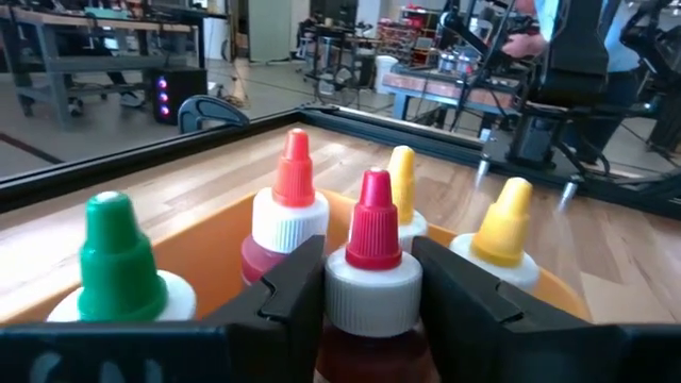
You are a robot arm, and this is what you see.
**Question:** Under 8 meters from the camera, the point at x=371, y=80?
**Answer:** yes

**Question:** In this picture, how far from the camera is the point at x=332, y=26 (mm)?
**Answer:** ~4894 millimeters

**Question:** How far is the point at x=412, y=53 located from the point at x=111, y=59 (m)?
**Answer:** ~3.908 meters

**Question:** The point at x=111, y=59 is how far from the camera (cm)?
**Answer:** ~294.6 centimeters

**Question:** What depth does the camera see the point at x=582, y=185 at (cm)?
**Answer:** ~45.5 centimeters

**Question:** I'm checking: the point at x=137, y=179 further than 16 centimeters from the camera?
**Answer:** yes

